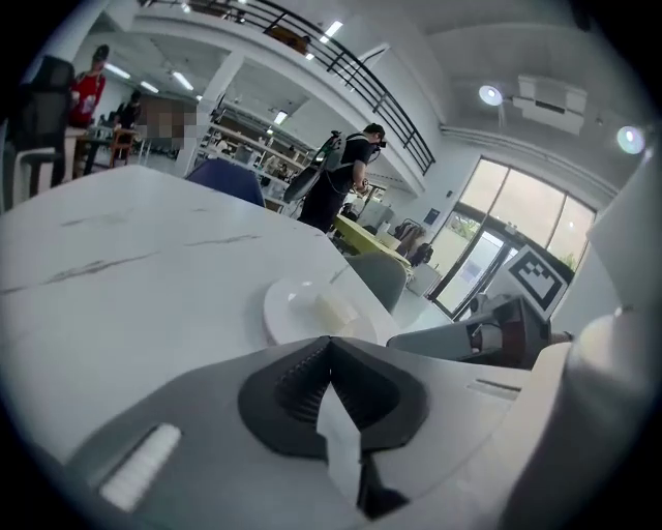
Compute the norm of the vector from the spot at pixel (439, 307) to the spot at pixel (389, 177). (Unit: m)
They're about 3.72 metres apart.
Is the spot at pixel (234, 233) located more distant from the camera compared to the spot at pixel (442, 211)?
No.
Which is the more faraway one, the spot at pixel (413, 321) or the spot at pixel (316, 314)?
The more distant is the spot at pixel (413, 321).
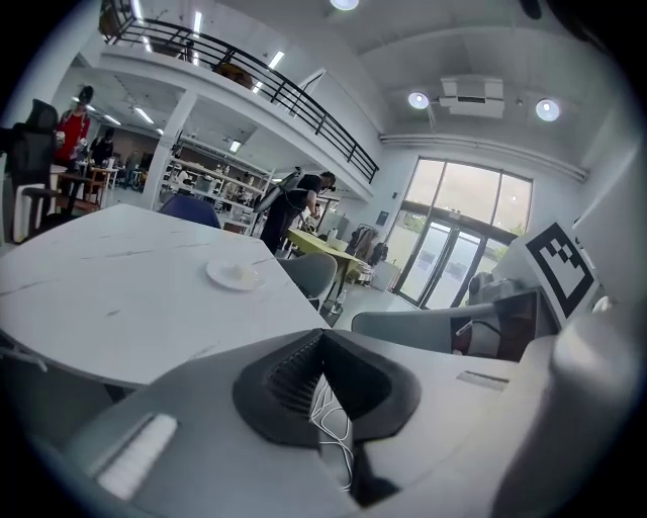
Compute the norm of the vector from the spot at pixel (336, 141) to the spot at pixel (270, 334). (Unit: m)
They're about 4.31 metres apart.
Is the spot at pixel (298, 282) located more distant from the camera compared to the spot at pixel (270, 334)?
Yes.
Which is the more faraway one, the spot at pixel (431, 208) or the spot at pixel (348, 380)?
The more distant is the spot at pixel (431, 208).
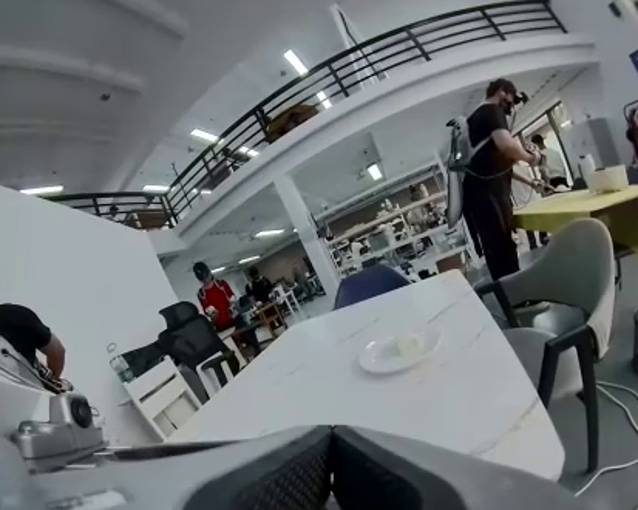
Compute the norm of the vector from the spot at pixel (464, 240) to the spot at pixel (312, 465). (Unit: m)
They're about 3.32 metres apart.
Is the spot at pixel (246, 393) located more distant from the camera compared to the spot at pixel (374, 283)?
No.
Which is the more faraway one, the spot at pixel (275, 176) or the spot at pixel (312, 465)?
The more distant is the spot at pixel (275, 176).
